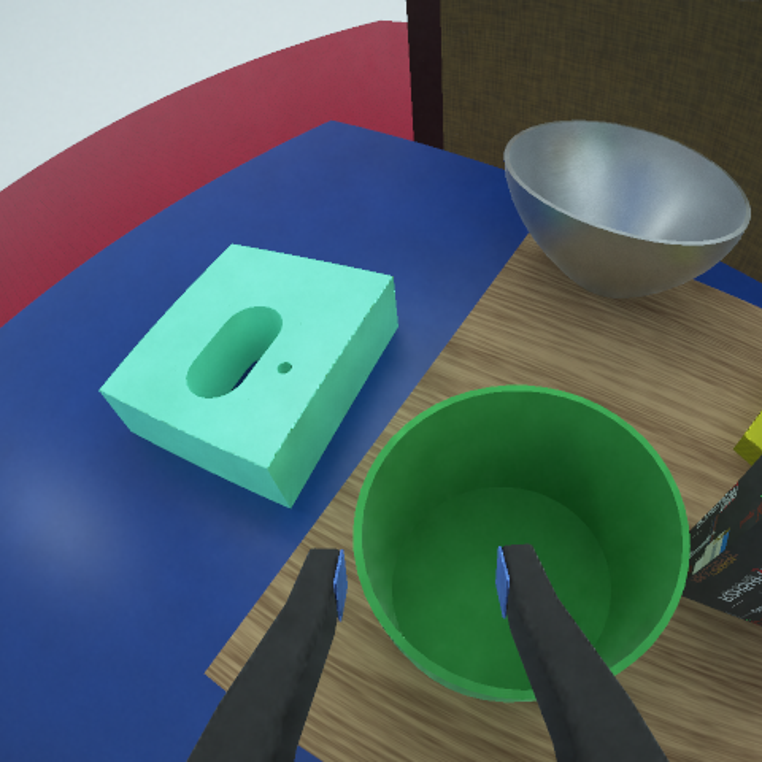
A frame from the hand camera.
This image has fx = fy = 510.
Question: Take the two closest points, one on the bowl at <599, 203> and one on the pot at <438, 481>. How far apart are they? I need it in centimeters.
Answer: 12 cm

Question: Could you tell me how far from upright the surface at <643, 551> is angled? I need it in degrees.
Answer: 3 deg

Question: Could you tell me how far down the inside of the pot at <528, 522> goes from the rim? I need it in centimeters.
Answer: 8 cm

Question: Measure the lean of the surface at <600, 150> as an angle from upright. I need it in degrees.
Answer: 20 deg

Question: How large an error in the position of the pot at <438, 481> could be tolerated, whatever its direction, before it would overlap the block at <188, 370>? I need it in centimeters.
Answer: 6 cm

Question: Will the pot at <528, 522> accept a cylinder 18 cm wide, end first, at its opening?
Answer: Nope

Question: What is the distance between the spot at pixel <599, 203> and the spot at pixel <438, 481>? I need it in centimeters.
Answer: 29 cm

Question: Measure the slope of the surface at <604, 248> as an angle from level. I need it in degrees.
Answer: 76 deg

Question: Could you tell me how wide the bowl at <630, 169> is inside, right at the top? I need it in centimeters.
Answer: 17 cm

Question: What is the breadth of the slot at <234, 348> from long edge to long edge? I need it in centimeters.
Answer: 4 cm

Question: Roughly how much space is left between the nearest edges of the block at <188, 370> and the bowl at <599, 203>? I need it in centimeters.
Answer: 9 cm

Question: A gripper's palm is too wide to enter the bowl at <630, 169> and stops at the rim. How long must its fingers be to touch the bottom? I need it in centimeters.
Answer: 8 cm

